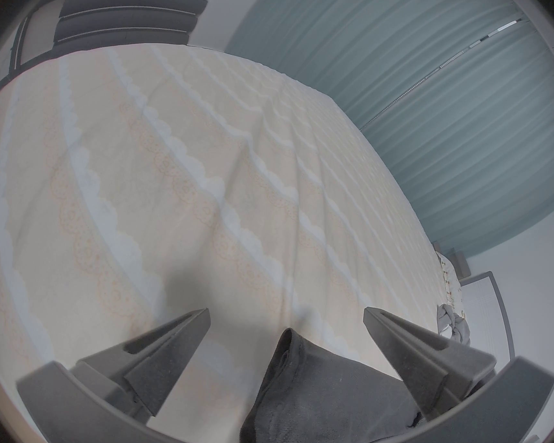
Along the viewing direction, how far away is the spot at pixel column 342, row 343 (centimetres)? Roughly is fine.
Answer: The depth is 14 cm.
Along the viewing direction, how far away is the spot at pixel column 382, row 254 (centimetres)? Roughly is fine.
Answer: The depth is 28 cm.
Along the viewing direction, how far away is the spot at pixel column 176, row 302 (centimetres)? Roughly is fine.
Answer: The depth is 8 cm.
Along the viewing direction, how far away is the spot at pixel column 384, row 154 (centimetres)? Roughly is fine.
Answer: The depth is 117 cm.
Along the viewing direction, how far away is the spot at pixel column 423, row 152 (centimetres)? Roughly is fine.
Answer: The depth is 100 cm.
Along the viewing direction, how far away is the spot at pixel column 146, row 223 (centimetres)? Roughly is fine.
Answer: The depth is 9 cm.
